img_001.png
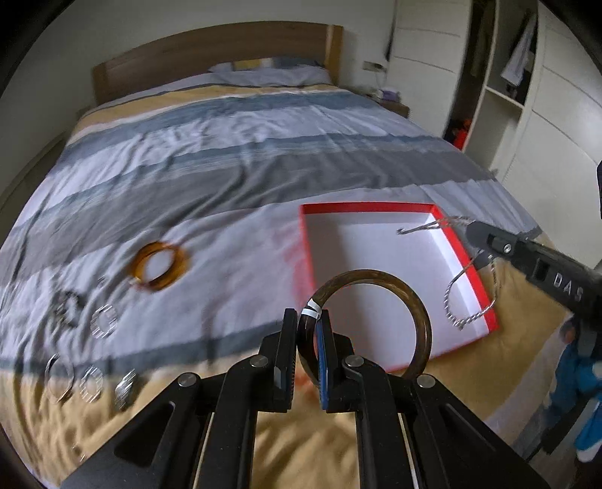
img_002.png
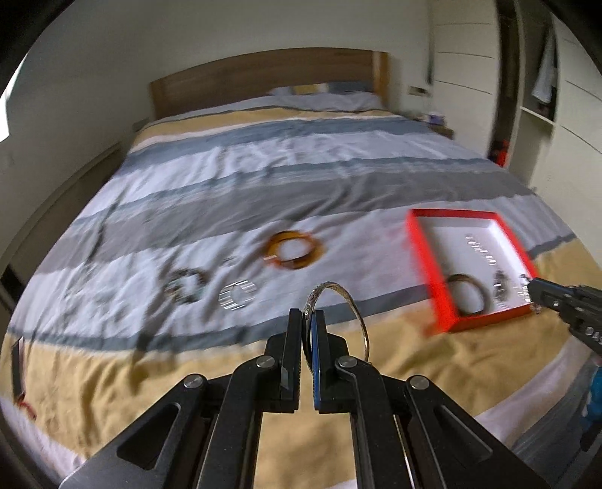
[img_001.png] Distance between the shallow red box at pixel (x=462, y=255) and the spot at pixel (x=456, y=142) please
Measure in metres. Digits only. 1.537
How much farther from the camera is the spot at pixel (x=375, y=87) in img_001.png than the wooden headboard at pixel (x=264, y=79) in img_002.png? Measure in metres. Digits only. 0.265
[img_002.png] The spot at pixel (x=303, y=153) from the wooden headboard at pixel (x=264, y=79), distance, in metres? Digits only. 1.187
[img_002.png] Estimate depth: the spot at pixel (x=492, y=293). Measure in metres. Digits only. 0.263
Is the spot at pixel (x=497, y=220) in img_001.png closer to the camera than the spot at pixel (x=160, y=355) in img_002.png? no
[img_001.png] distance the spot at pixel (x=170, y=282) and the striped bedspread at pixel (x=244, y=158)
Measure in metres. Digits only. 0.311
